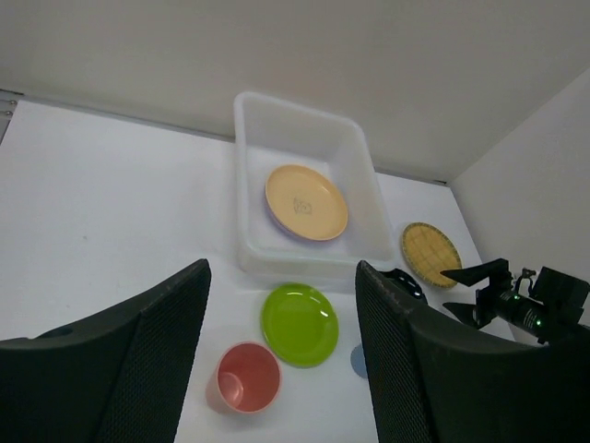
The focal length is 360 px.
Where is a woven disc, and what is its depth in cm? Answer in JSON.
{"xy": [430, 254], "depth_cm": 90.0}
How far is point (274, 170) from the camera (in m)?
0.78
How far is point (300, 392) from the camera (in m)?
0.59
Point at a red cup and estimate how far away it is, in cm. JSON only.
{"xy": [244, 382], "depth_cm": 53.0}
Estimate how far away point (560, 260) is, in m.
0.82
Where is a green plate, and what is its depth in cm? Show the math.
Location: (300, 320)
Edges: (299, 283), (299, 365)
Apparent size = 365 − 283 = 82 px
Physical size ≈ 14.8 cm
Depth = focal length × physical size ÷ apparent size = 360 × 14.8 ÷ 82 = 65.0 cm
